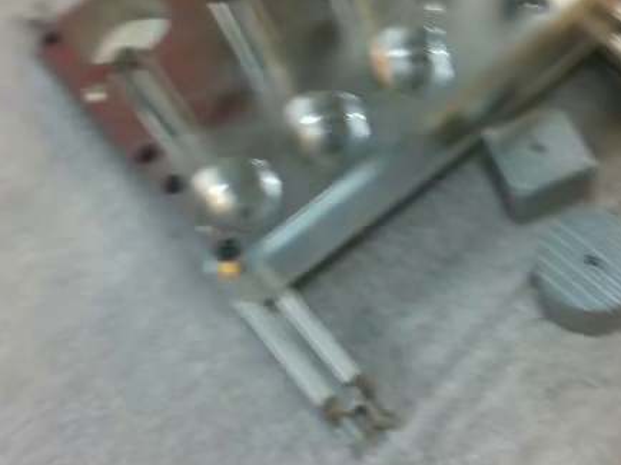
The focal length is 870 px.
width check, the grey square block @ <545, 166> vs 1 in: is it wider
Yes
